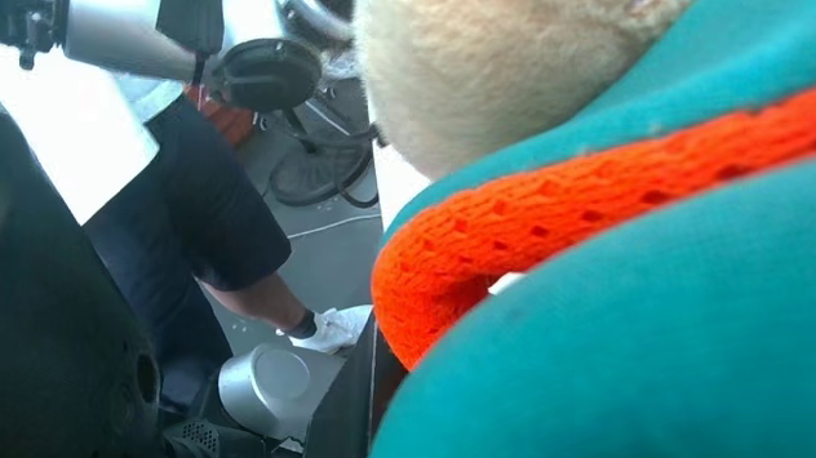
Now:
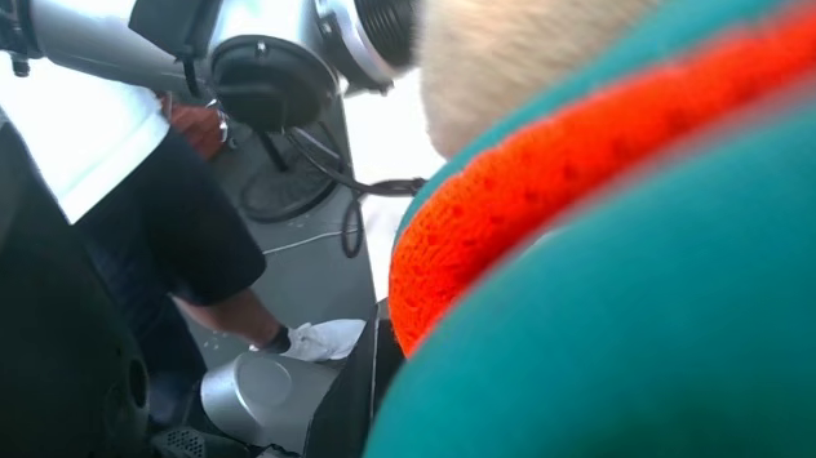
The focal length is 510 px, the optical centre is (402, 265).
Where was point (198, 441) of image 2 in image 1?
[212, 435]
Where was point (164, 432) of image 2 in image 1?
[179, 425]
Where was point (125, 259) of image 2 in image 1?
[151, 246]
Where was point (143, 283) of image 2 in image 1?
[169, 269]
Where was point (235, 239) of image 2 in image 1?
[260, 224]
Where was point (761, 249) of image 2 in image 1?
out of view
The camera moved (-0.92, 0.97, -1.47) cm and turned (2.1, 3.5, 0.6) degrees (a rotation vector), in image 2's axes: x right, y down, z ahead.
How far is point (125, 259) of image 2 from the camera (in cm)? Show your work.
Match in image 1: (151, 246)
Lens distortion: small
Corrected for the turn = (151, 246) rotated by (-2.1, -3.5, -0.6) degrees = (111, 267)
Shift in x = 111 - 125 = -14 px
Pixels from centre = 111 - 402 = -291 px
Depth = (focal length · move right - pixels from centre · move ahead) / shift = (510 · (-0.92) - (-291) · (-1.47)) / (-14) = (-469.2 - 427.77) / (-14) = -896.97 / (-14) = 64.1 cm
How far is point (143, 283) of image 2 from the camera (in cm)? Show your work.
Match in image 1: (169, 269)
Lens distortion: small
Corrected for the turn = (169, 269) rotated by (-2.1, -3.5, -0.6) degrees = (130, 291)
Shift in x = 130 - 143 = -13 px
Pixels from centre = 130 - 402 = -272 px
Depth = (focal length · move right - pixels from centre · move ahead) / shift = (510 · (-0.92) - (-272) · (-1.47)) / (-13) = (-469.2 - 399.84) / (-13) = -869.04 / (-13) = 66.8 cm
